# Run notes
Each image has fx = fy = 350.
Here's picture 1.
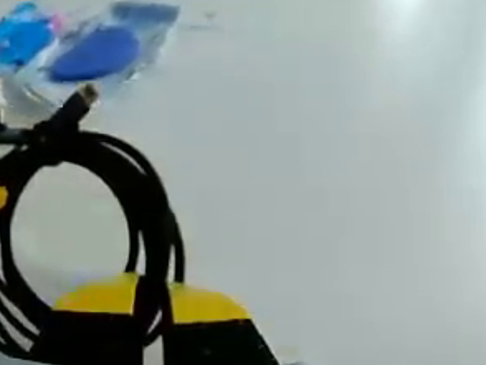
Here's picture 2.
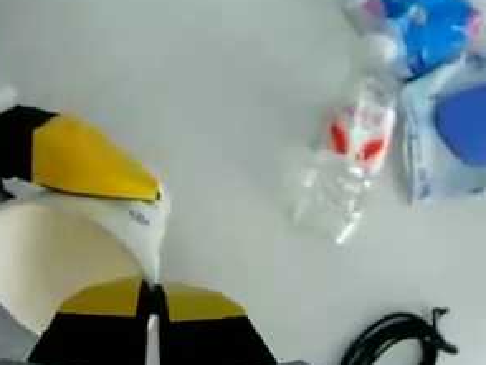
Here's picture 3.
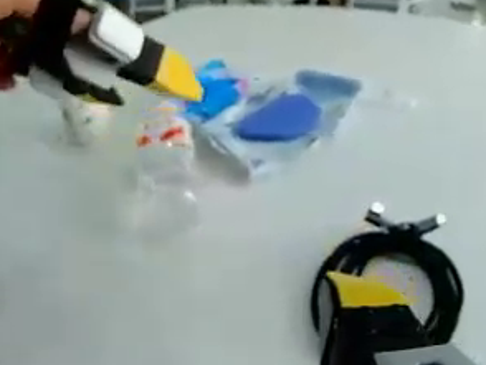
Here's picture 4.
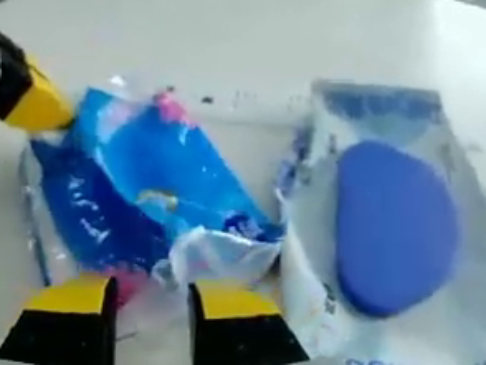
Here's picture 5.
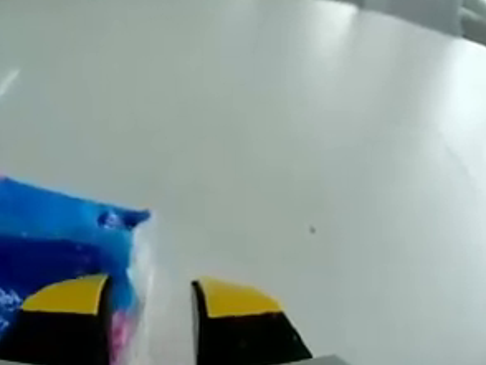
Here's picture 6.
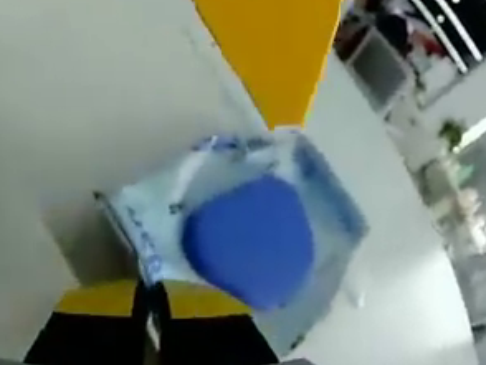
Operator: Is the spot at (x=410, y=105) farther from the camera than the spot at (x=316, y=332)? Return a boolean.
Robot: true
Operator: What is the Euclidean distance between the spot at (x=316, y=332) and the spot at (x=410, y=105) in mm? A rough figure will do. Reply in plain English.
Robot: approx 2870 mm
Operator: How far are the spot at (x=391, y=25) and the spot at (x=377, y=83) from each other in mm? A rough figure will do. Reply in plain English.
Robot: Around 410 mm, point to point.
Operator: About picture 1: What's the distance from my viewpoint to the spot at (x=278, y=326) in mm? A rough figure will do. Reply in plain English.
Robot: Roughly 198 mm from the viewpoint.
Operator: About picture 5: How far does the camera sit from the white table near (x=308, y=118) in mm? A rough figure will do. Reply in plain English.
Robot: It's roughly 318 mm from the lens.
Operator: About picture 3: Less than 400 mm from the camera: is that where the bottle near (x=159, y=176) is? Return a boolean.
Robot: true
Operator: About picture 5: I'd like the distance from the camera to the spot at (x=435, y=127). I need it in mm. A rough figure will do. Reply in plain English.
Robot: Roughly 365 mm from the viewpoint.
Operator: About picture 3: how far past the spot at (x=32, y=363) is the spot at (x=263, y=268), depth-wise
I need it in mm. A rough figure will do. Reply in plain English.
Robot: Looks like 71 mm.
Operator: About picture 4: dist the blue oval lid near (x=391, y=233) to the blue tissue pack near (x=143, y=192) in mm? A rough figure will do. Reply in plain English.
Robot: It's about 123 mm.
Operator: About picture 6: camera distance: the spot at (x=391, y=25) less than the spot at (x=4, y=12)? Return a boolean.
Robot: false
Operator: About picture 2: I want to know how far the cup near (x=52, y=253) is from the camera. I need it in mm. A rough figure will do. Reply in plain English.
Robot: 109 mm, roughly.
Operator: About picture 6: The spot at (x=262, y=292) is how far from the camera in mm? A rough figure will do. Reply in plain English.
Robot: Roughly 178 mm.
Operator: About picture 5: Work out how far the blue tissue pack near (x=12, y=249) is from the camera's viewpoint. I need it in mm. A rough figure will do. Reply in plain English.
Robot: 117 mm, roughly.
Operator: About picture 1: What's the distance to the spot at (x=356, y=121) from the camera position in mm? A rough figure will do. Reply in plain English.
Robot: I'd estimate 325 mm.
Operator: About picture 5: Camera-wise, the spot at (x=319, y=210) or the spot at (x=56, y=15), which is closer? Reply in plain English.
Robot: It's the spot at (x=319, y=210).
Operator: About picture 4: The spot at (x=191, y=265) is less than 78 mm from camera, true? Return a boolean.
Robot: false
